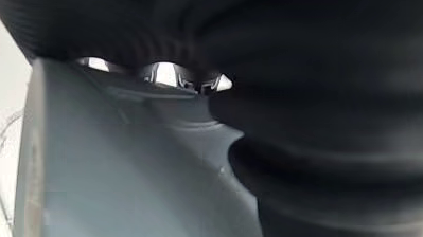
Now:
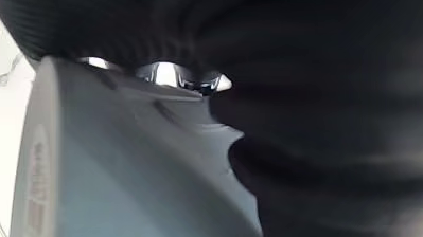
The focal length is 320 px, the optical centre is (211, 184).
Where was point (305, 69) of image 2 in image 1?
on the gripper
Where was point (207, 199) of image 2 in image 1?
moved
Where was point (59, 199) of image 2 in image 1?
moved
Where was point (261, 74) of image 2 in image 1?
on the gripper
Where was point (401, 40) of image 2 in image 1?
on the gripper
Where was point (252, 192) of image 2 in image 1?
on the gripper
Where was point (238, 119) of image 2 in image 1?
on the gripper
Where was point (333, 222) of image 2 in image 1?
on the gripper
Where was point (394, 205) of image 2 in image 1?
on the gripper
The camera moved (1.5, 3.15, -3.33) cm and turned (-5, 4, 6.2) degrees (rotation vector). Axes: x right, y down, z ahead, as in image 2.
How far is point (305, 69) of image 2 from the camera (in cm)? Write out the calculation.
In image 1: it moves with the camera, so can't triangulate
Depth ≈ 4.9 cm
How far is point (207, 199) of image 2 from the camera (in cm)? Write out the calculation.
In image 1: it moved, so can't triangulate
Depth ≈ 8.1 cm
